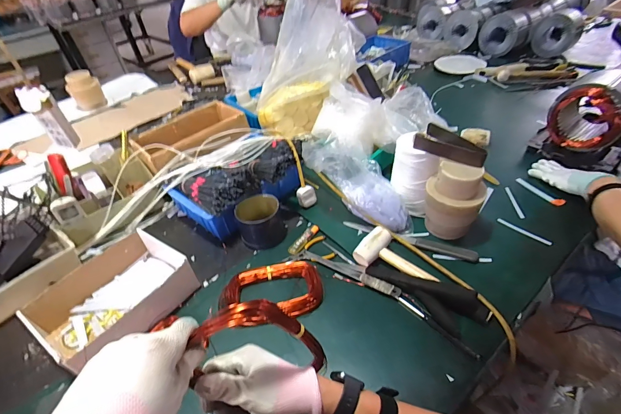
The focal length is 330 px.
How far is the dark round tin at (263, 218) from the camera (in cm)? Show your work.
Opposite edges: (253, 195), (267, 249)
True size: about 12.1 cm
Size in pixels = sqrt((267 - 253)^2 + (249 - 195)^2) = 56 px
Depth = focal length * true size / size in pixels = 330 * 12.1 / 56 = 71.3 cm
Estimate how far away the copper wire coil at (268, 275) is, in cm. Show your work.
Opposite edges: (220, 295), (324, 295)
True size: about 19.5 cm
Size in pixels = 324 - 220 = 104 px
Depth = focal length * true size / size in pixels = 330 * 19.5 / 104 = 61.9 cm
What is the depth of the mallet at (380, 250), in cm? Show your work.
Opposite edges: (379, 226), (436, 281)
True size: about 15.0 cm
Size in pixels = sqrt((436 - 379)^2 + (281 - 226)^2) = 79 px
Depth = focal length * true size / size in pixels = 330 * 15.0 / 79 = 62.7 cm
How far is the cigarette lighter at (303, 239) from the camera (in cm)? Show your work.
Opposite edges: (318, 226), (290, 255)
True size: about 8.8 cm
Size in pixels = sqrt((318 - 290)^2 + (255 - 226)^2) = 40 px
Depth = focal length * true size / size in pixels = 330 * 8.8 / 40 = 72.6 cm
